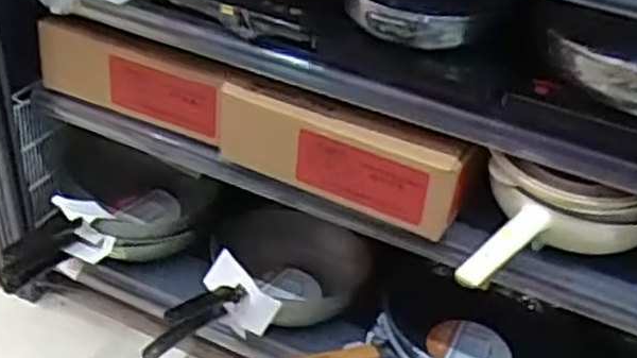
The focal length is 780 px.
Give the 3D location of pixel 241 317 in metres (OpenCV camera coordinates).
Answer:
(-0.144, 0.259, 1.481)

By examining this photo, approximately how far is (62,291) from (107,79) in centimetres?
56.8

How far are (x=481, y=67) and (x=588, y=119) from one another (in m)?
0.159

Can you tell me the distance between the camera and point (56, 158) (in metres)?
1.644

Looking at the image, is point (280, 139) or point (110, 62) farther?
point (110, 62)

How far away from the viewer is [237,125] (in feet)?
4.361

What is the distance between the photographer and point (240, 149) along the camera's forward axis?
52.97 inches

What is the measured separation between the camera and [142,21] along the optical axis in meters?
1.314

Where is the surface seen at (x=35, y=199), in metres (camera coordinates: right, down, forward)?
(-0.613, 0.043, 1.710)

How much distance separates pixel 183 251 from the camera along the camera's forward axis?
5.356ft

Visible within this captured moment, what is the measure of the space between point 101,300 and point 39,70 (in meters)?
0.536

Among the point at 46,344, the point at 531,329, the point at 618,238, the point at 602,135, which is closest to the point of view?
the point at 602,135

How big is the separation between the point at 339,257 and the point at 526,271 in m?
0.545

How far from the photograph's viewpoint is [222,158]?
4.571ft

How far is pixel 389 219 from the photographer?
125.2 cm

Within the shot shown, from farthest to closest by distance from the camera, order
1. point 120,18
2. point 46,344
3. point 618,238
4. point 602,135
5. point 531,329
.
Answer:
point 46,344, point 531,329, point 120,18, point 618,238, point 602,135

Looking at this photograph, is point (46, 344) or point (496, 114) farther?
point (46, 344)

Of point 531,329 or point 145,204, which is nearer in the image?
point 531,329

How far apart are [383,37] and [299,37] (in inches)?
6.06

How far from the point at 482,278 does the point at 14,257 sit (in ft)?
2.777

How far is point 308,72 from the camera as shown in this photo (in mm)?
1214

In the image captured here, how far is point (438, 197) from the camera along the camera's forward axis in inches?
47.20

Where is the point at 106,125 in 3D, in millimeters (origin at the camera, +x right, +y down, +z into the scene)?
(-407, -102, 1508)
